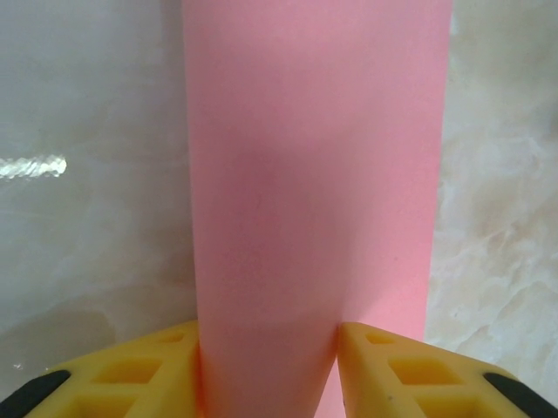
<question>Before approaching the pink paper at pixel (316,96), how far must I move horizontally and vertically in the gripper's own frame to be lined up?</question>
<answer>9 millimetres to the right, 62 millimetres up.</answer>
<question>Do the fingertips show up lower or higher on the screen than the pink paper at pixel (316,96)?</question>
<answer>Lower.</answer>
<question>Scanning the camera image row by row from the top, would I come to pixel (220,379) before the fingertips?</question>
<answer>No.</answer>
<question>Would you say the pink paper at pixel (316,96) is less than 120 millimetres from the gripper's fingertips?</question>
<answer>Yes.</answer>
